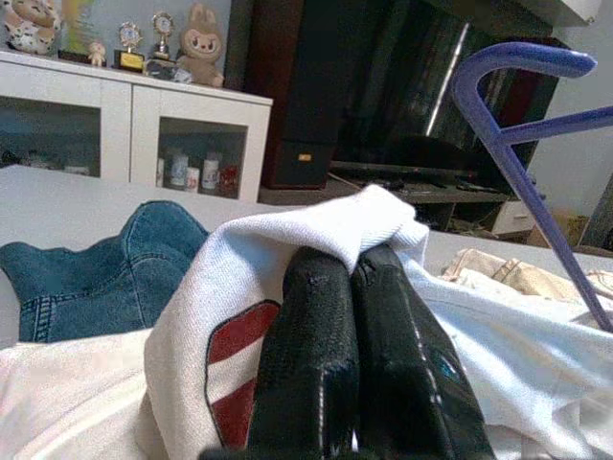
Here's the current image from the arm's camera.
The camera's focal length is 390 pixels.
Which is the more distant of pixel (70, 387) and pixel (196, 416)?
pixel (70, 387)

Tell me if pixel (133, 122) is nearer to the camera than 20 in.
no

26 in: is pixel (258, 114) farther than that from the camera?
yes

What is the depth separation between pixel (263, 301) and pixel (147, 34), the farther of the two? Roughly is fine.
41 in

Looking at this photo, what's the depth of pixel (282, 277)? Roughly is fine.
4 in

